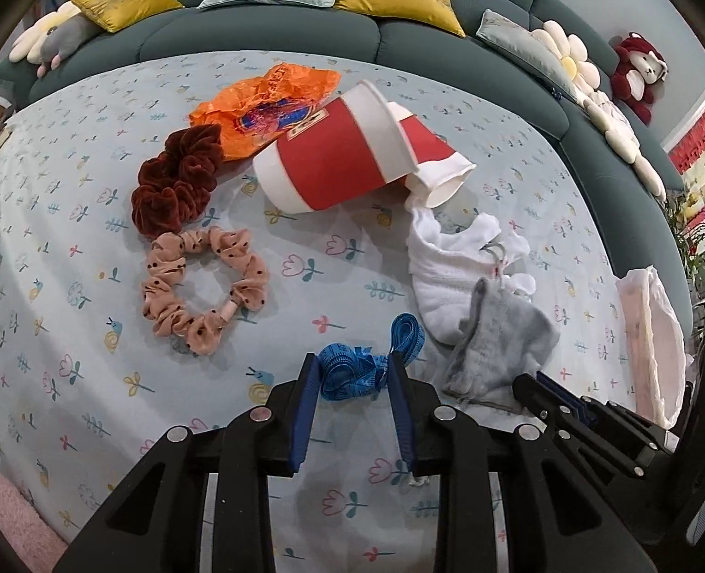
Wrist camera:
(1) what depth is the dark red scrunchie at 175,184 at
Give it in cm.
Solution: Depth: 14.5cm.
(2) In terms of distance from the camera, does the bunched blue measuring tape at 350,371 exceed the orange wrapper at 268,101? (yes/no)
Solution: No
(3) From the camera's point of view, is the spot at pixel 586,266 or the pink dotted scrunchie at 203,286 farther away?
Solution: The spot at pixel 586,266 is further away.
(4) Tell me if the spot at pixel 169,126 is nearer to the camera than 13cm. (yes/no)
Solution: No
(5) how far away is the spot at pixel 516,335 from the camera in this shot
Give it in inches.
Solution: It's roughly 6.2in from the lens.
